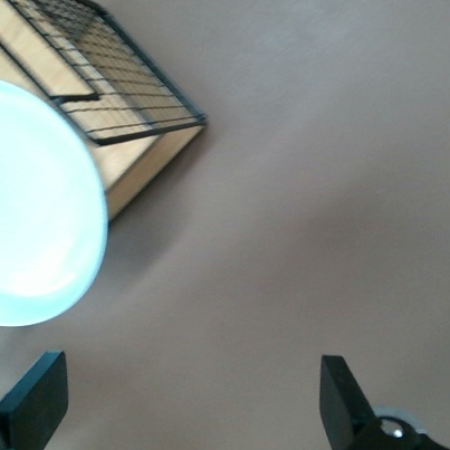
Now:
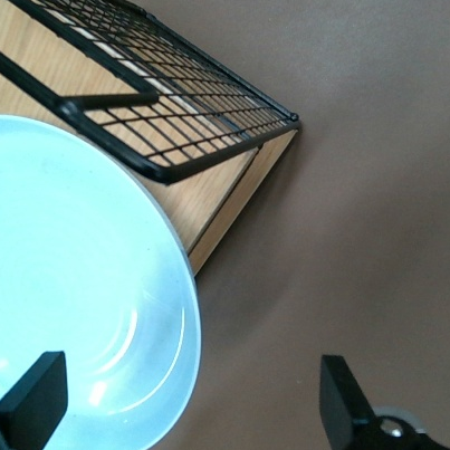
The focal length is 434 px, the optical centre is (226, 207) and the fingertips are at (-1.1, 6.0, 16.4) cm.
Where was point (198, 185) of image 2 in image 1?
[119, 150]
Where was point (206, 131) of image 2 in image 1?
[130, 120]
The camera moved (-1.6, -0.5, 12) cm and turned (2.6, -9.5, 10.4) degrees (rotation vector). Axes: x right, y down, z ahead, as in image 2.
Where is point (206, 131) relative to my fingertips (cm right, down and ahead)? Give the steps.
Match in image 1: (130, 120)
Lens distortion: small, but there's too little parallax to triangulate reliably
Estimated depth ≈ 16.4 cm
Right of the camera = (x − centre x) × depth ÷ focal length = (206 − 226) × 16.4 ÷ 434 = -0.8 cm
Down from the camera = (y − centre y) × depth ÷ focal length = (131 − 207) × 16.4 ÷ 434 = -2.9 cm
From the fingertips = (right, down, depth) − fingertips = (-0.8, -2.9, 16.4) − (-1.1, 6.0, 16.4) = (0.3, -8.9, 0.0) cm
Between the fingers? no
